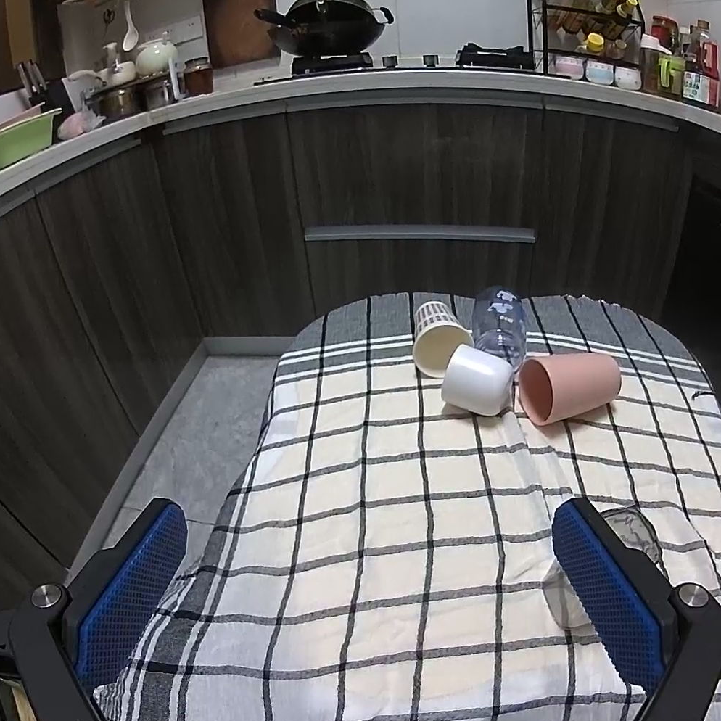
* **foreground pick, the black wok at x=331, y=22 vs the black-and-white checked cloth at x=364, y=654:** black-and-white checked cloth
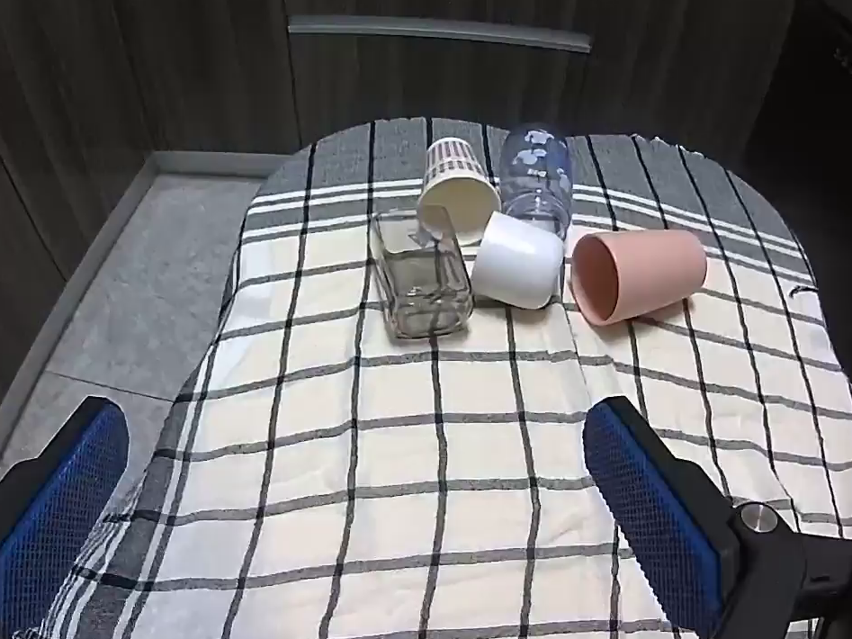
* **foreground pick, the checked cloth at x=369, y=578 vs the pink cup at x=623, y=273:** checked cloth
